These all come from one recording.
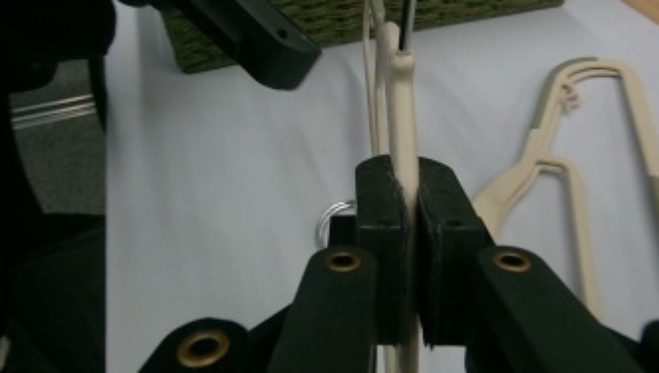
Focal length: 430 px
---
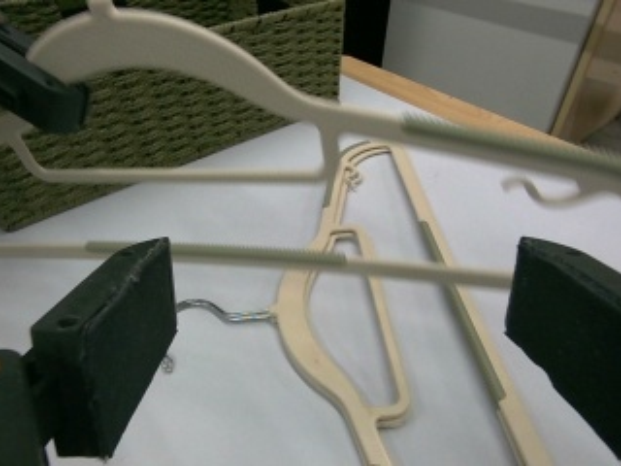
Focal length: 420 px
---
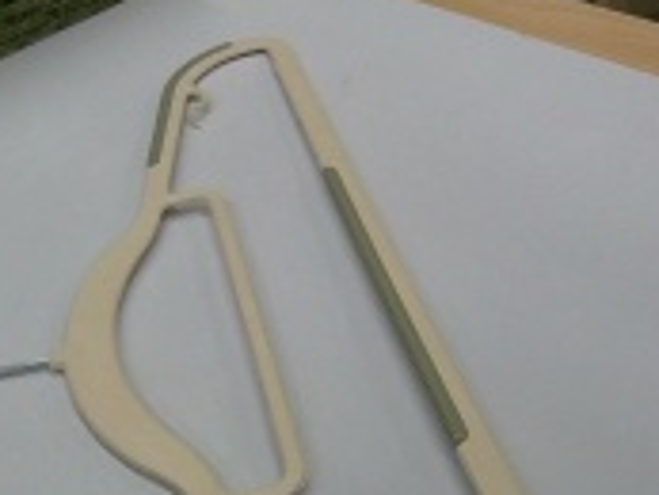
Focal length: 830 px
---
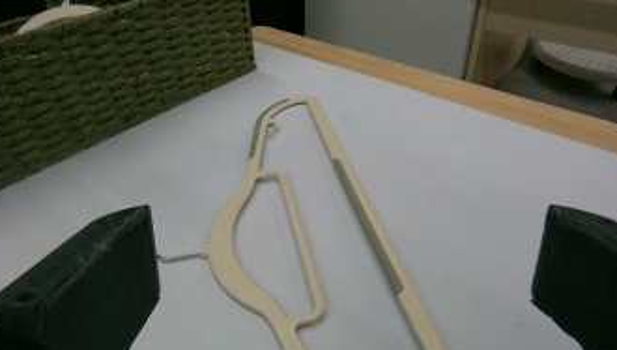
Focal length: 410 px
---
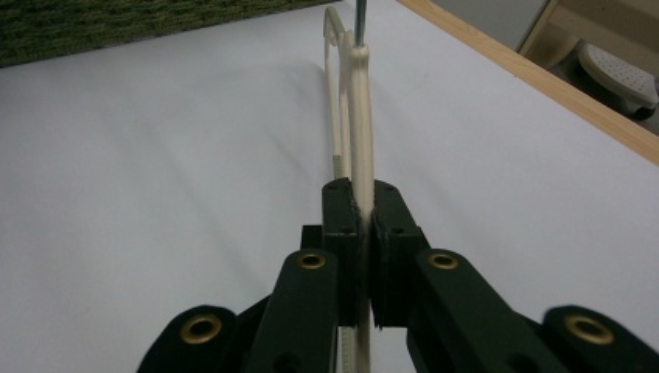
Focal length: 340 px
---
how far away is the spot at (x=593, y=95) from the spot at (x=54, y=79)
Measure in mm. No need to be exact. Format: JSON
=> {"estimate_mm": 1909}
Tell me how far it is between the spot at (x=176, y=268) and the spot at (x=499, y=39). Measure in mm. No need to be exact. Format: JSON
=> {"estimate_mm": 1502}
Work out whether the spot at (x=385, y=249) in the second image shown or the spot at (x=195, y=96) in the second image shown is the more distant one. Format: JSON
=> {"estimate": "spot at (x=195, y=96) in the second image shown"}
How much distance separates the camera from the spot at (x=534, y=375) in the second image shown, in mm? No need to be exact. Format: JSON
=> {"estimate_mm": 246}
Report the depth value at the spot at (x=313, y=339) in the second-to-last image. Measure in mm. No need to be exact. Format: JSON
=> {"estimate_mm": 237}
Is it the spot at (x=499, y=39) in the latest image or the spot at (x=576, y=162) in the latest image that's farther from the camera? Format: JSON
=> {"estimate": "spot at (x=499, y=39) in the latest image"}
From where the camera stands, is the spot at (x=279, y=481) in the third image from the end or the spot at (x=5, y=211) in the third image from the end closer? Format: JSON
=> {"estimate": "spot at (x=279, y=481) in the third image from the end"}
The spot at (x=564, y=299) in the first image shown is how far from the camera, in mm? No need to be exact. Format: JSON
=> {"estimate_mm": 61}
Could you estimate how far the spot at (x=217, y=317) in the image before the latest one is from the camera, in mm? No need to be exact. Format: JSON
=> {"estimate_mm": 253}
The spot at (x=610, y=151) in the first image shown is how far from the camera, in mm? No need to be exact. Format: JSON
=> {"estimate_mm": 286}
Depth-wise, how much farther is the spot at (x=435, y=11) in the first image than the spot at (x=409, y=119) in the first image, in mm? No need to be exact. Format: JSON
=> {"estimate_mm": 270}
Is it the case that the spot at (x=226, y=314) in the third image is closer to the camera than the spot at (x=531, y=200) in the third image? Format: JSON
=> {"estimate": true}
